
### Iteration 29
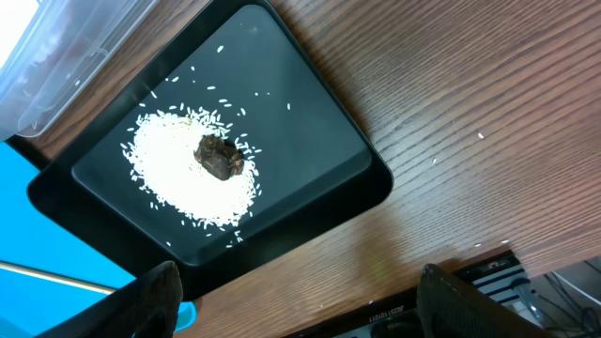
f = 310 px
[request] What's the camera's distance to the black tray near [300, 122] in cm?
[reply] 25.7 centimetres
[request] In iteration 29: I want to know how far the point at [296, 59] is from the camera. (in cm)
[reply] 23.0 centimetres

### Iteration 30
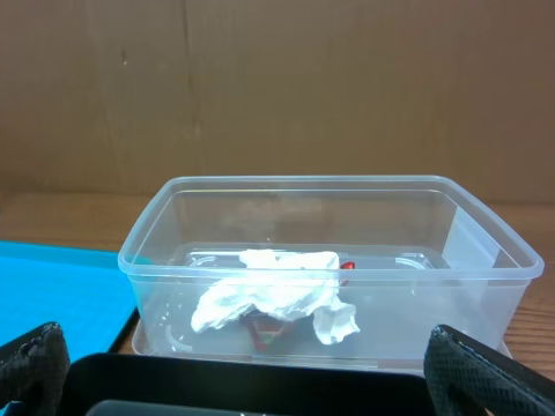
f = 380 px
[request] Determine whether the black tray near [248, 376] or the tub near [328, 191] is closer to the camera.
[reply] the black tray
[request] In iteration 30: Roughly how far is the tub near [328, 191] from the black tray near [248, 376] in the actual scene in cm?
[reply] 23.2 centimetres
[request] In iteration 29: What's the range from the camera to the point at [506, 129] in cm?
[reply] 25.2 centimetres
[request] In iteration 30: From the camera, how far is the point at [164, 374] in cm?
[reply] 27.3 centimetres
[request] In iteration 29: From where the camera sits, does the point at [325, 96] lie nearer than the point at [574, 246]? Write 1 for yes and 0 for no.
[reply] 1
